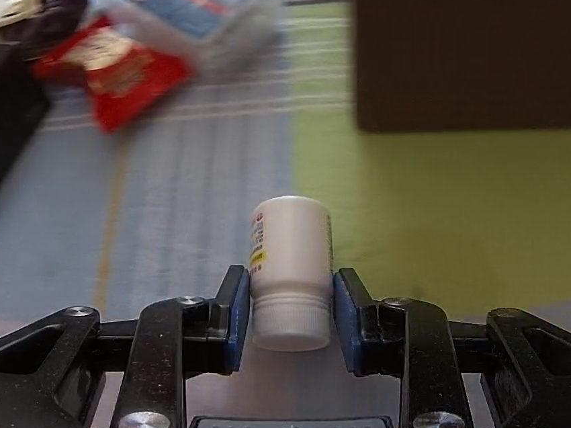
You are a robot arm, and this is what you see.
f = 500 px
in this photo, which way does the white bottle have to slide to end up at the red snack packet: right or left?
(a) left
(b) right
=> (a) left
With respect to the picture, does the red snack packet head down or up to reach the white bottle?
(a) down
(b) up
=> (a) down
Does the white bottle span less than 1 cm in width?
(a) No
(b) Yes
=> (a) No
With the white bottle as the destination, does the red snack packet travel closer to the camera or farther from the camera?
(a) farther
(b) closer
=> (b) closer
